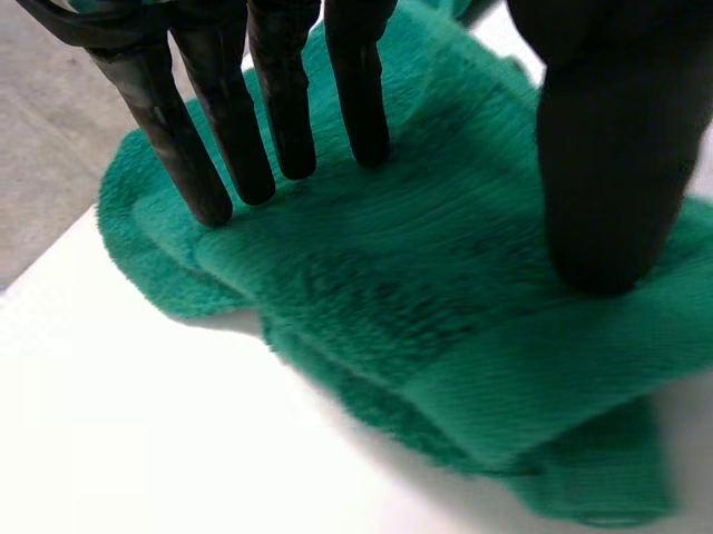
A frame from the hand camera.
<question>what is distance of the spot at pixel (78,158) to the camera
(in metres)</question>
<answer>0.658 metres</answer>
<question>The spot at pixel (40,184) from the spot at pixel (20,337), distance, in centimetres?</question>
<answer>36.1 centimetres</answer>
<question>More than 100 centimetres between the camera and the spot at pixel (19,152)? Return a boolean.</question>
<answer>false</answer>
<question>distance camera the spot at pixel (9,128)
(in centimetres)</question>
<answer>60.2 centimetres</answer>
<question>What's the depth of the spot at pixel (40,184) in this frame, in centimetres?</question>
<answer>63.3 centimetres</answer>
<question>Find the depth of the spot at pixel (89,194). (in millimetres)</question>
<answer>673 millimetres</answer>
